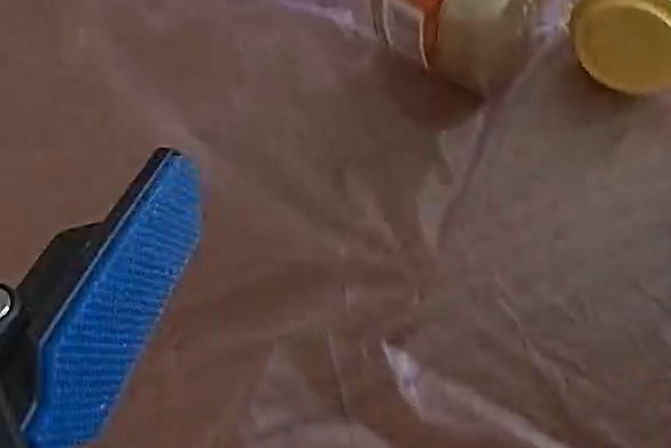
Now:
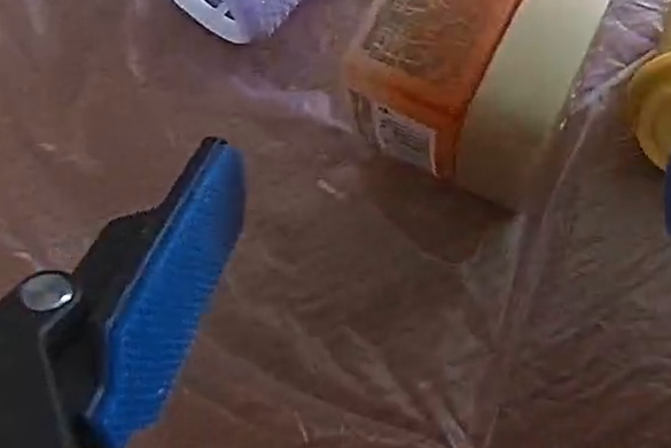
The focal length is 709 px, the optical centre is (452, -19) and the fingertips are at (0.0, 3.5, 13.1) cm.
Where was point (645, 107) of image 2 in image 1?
[578, 24]
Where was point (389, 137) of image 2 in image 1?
[395, 36]
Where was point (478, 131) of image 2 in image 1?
[451, 28]
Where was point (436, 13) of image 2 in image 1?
out of view
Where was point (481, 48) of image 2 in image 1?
out of view
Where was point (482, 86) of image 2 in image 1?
out of view
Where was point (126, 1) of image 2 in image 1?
out of view
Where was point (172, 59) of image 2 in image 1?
out of view
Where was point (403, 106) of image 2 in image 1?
[397, 3]
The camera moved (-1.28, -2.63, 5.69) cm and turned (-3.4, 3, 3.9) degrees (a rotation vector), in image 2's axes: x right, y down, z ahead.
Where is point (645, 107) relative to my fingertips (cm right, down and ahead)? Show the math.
Same point in image 1: (578, 24)
Lens distortion: small
Corrected for the turn = (578, 24) rotated by (3.4, -3, -3.9) degrees = (541, -26)
Disparity in y = -26 - 107 = -133 px
Pixels from centre = -26 - (-19) = -7 px
Depth = (focal length * move down - pixels from centre * move ahead) / disparity = (709 * (-2.63) - (-7) * 5.69) / (-133) = (-1864.67 - (-39.83)) / (-133) = -1824.84 / (-133) = 13.7 cm
Right of the camera: about 3.9 cm
Down from the camera: about 2.5 cm
Offset = (right, down, depth) - fingertips = (3.9, 2.5, 13.7) - (0.0, 3.5, 13.1) = (3.9, -1.0, 0.6) cm
Between the fingers? maybe
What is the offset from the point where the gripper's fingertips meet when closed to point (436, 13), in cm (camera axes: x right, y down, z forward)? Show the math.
Same point in image 1: out of view, so can't triangulate
Depth by eye: about 12.0 cm
Right of the camera = (x - centre x) * depth / focal length = (436 - 452) * 12.0 / 709 = -0.3 cm
Down from the camera = (y - centre y) * depth / focal length = (13 - (-19)) * 12.0 / 709 = 0.5 cm
Offset = (right, down, depth) - fingertips = (-0.3, 0.5, 12.0) - (0.0, 3.5, 13.1) = (-0.3, -3.0, -1.1) cm
Between the fingers? no
